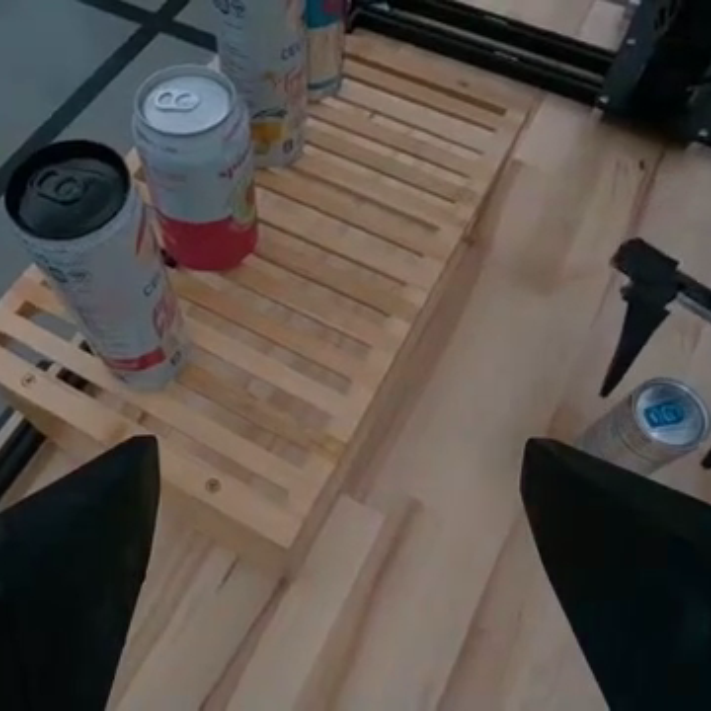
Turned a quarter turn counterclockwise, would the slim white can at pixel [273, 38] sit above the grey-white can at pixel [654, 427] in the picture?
No.
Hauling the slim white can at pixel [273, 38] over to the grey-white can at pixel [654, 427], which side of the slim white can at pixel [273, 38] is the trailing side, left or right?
Left.
